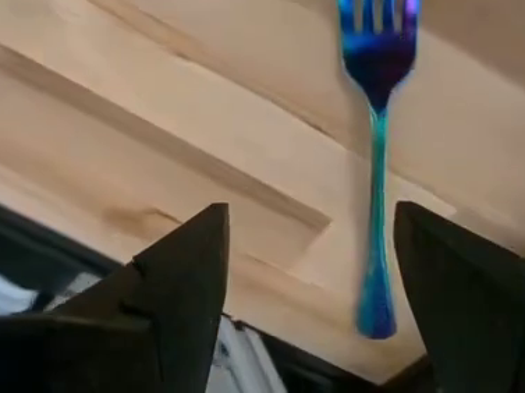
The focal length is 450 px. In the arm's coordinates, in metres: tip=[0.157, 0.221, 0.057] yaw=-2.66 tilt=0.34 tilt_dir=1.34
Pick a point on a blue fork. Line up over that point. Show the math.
Blue fork: pixel (379, 101)
Where the gripper would land: (346, 83)
Offset right in the picture ≈ 0.012 m
Offset up in the picture ≈ -0.006 m
Picture right, in the arm's axes = (cos(yaw), sin(yaw)) = (cos(-2.66), sin(-2.66)) = (-0.886, -0.463)
Picture up, in the arm's axes = (-sin(yaw), cos(yaw)) = (0.463, -0.886)
Move = offset right · picture right + offset up · picture up = 0.012 · (-0.886, -0.463) + (-0.006) · (0.463, -0.886) = (-0.013, 0.000) m
New position = tip + move = (0.157, 0.221) + (-0.013, 0.000) = (0.144, 0.221) m
Length of the move = √((-0.013)² + 0.000²) = 0.013 m
Lined up already (within 0.02 m)? 0.013 < 0.02, so yes
